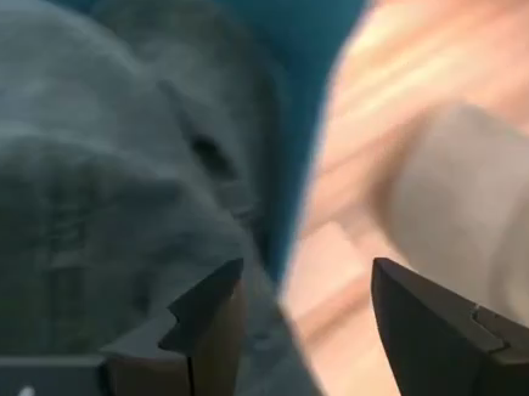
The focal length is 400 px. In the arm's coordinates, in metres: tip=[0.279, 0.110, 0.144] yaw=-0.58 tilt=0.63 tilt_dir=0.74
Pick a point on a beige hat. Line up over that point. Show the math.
Beige hat: pixel (528, 231)
Where the gripper would land: (250, 298)
Offset right in the image: about 0.164 m
Offset up in the image: about 0.038 m
Image right, in the arm's axes = (cos(yaw), sin(yaw)) = (cos(-0.58), sin(-0.58)) = (0.836, -0.548)
Image up, in the arm's axes = (-sin(yaw), cos(yaw)) = (0.548, 0.836)
Move = offset right * image right + offset up * image up = 0.164 * (0.836, -0.548) + 0.038 * (0.548, 0.836) = (0.158, -0.058) m
New position = tip + move = (0.279, 0.110) + (0.158, -0.058) = (0.437, 0.052) m
Length of the move = sqrt(0.158^2 + (-0.058)^2) = 0.168 m
Lined up already (within 0.02 m)? 0.168 >= 0.02, so no
